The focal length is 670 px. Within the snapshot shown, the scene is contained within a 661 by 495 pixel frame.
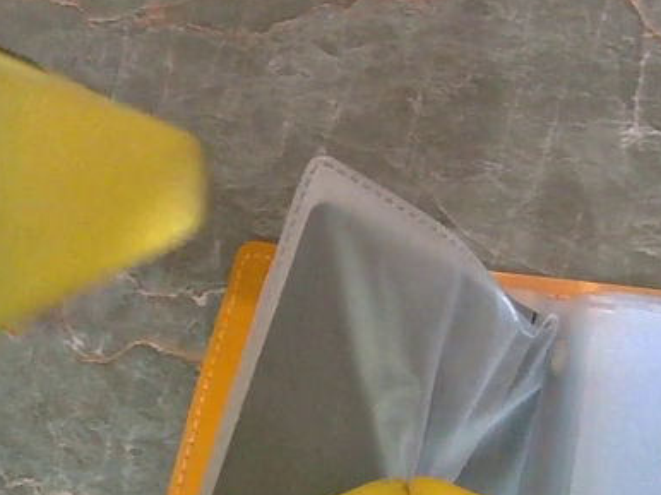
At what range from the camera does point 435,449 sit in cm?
11.8

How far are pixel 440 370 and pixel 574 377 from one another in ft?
0.080

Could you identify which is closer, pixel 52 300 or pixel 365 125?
pixel 52 300

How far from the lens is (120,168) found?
0.306 ft

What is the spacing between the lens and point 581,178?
0.136 meters

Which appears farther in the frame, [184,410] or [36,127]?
[184,410]

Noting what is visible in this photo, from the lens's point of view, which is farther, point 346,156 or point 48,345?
point 48,345

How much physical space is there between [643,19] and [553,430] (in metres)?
0.092

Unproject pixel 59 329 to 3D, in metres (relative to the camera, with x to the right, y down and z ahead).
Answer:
(-0.073, 0.022, 0.191)

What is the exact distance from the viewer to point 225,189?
18.0cm

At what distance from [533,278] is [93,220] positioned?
8.4 cm

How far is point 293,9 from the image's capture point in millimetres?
189

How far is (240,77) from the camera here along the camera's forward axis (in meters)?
0.190

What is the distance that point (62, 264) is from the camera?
89 mm

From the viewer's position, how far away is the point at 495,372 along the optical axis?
0.120 m

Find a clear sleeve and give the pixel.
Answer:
(355, 370)

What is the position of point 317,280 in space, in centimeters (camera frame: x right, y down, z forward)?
(-0.2, 0.5, 9.5)

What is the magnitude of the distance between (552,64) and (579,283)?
52 mm
